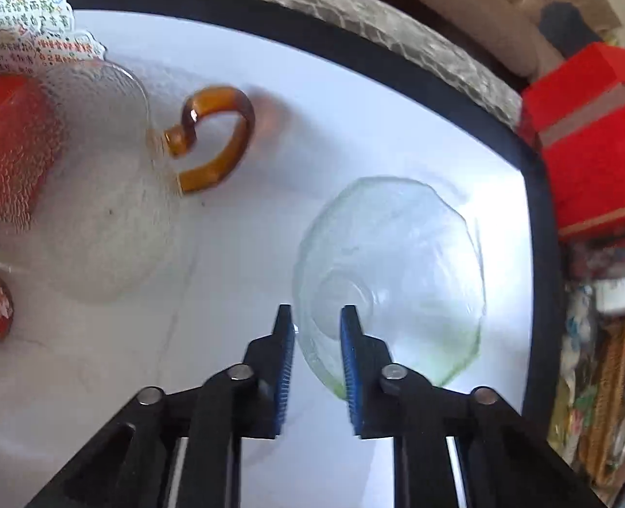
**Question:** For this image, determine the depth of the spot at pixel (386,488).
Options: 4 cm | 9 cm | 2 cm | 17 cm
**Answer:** 17 cm

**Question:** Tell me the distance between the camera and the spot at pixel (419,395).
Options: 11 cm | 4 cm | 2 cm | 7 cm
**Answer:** 7 cm

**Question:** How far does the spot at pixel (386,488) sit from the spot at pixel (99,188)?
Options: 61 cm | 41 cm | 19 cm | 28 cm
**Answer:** 28 cm

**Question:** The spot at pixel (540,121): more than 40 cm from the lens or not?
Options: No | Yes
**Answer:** No

